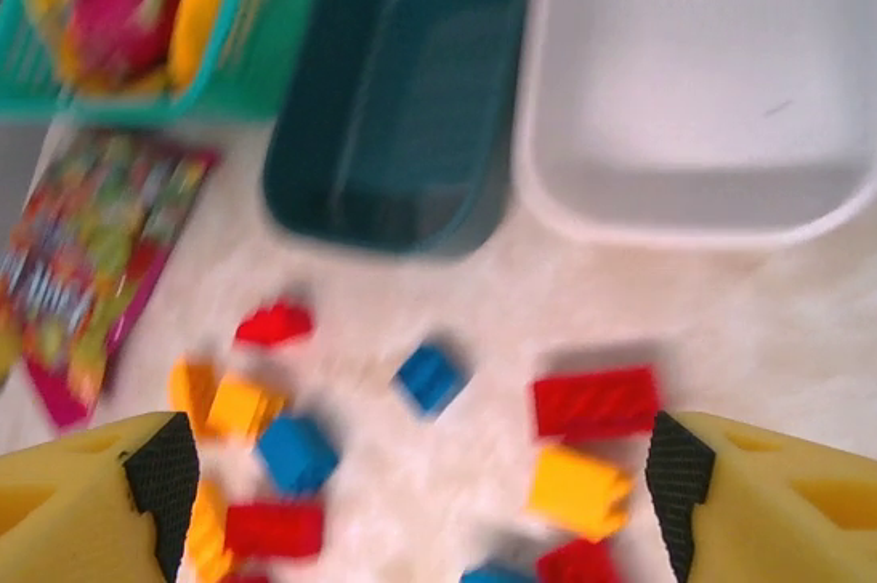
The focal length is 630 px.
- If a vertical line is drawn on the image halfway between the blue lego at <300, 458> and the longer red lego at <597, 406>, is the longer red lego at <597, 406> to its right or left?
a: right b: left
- a
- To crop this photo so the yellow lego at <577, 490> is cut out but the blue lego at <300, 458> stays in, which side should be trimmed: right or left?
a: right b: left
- a
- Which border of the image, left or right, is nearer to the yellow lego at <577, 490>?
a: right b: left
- a
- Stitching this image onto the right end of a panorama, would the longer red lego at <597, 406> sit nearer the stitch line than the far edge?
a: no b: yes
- a
